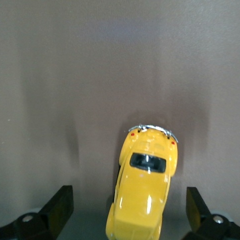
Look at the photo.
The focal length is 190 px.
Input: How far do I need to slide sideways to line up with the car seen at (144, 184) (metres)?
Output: Right by 0.011 m
